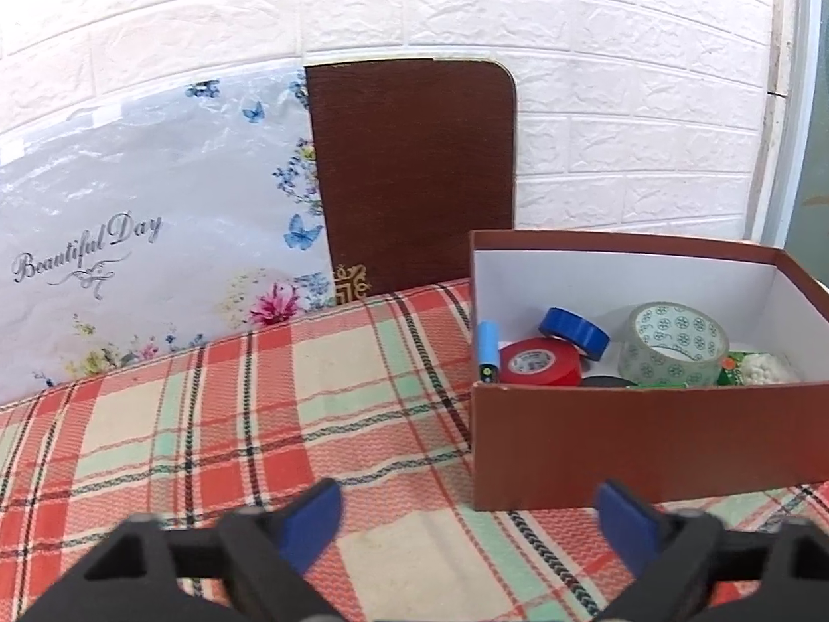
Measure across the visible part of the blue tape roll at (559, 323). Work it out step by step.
Real size ≈ 5.3 cm
Opposite edges: (544, 316), (605, 349)
Size in the image = sqrt((605 - 544)^2 + (349 - 316)^2) = 69 px
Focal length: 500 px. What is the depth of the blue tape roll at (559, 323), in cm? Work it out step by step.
Depth = focal length * real size / size in the image = 500 * 5.3 / 69 = 38.4 cm
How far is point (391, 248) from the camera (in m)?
0.479
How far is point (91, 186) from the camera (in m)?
0.316
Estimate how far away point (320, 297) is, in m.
0.475
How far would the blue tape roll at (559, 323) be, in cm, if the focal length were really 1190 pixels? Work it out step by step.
Depth = focal length * real size / size in the image = 1190 * 5.3 / 69 = 91.4 cm
